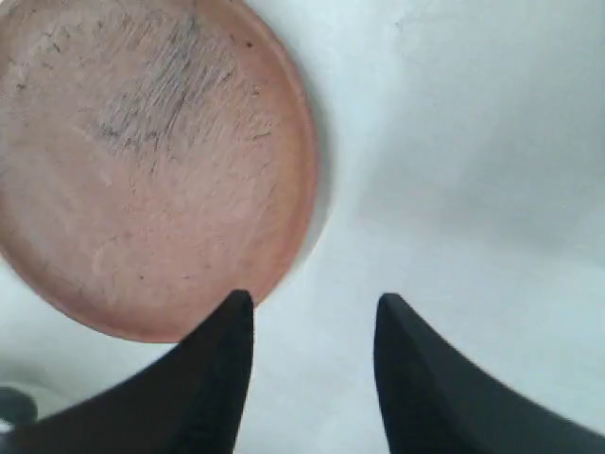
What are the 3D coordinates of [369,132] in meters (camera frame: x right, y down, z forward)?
(0.026, -0.029, 0.177)

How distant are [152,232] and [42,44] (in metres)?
0.087

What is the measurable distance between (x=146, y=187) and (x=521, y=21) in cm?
15.5

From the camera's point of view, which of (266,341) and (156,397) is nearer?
(156,397)

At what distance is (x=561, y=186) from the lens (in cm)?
17.1

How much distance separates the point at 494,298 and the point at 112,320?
16.8 centimetres

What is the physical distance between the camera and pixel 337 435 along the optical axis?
21.4cm

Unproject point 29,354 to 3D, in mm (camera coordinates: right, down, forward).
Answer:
(-134, 72, 232)

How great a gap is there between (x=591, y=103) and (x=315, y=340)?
0.139 metres

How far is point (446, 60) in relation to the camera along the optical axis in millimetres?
165

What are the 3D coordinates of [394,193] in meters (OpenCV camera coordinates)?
(0.036, -0.006, 0.182)

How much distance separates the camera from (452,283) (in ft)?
0.615

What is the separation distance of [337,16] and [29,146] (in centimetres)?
14.0

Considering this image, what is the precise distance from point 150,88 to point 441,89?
0.366 feet

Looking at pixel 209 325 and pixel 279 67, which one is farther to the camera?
pixel 279 67

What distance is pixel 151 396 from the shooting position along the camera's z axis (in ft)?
0.232

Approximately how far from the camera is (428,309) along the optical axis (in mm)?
192

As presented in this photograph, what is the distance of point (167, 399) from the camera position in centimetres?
7.0

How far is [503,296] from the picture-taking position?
18.5 centimetres

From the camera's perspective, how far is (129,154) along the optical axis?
19.5 centimetres

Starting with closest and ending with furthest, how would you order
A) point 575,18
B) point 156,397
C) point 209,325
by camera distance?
point 156,397 < point 209,325 < point 575,18

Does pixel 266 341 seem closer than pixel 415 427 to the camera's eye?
No

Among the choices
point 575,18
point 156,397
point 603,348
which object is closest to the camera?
point 156,397
